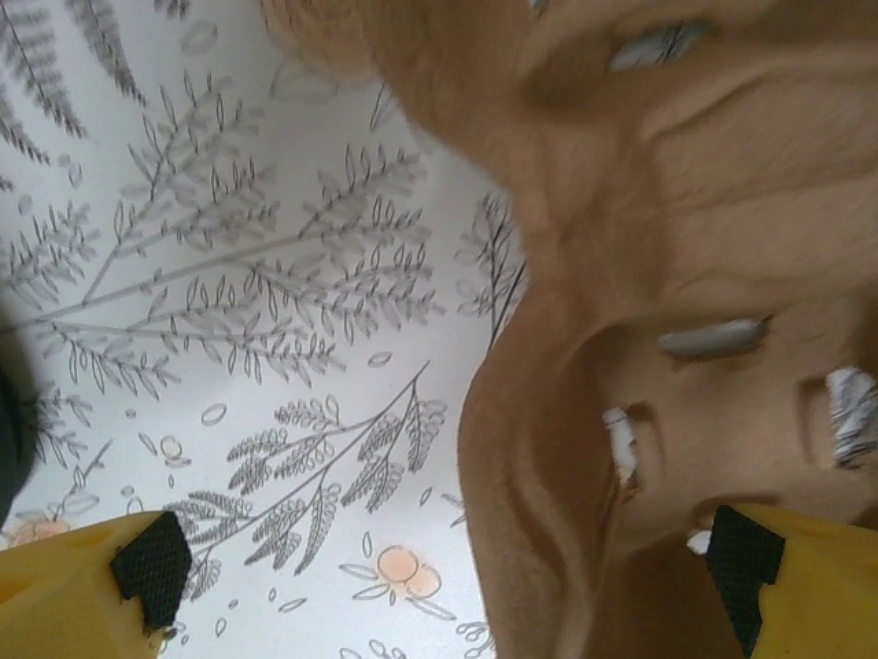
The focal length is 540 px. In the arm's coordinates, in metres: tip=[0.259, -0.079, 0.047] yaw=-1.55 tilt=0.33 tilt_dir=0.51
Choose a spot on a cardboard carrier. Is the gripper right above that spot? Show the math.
Cardboard carrier: at (681, 147)
Where the gripper would land: (472, 452)
Error right in the image ≈ 0.033 m
Error up in the image ≈ 0.061 m
Image right, in the arm's axes = (cos(yaw), sin(yaw)) = (cos(-1.55), sin(-1.55)) = (0.021, -1.000)
Image up, in the arm's axes = (-sin(yaw), cos(yaw)) = (1.000, 0.021)
Move = error right × image right + error up × image up = 0.033 × (0.021, -1.000) + 0.061 × (1.000, 0.021) = (0.062, -0.032) m
New position = tip + move = (0.259, -0.079) + (0.062, -0.032) = (0.321, -0.111) m
Length of the move = √(0.062² + (-0.032)²) = 0.070 m
Lined up (within 0.02 m)? 0.070 ≥ 0.02, so no
